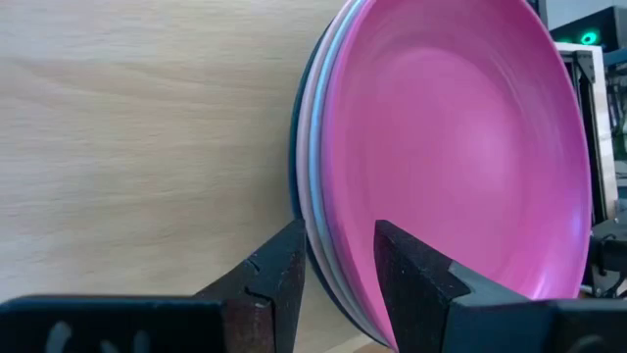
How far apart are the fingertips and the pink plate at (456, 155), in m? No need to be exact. around 0.11 m
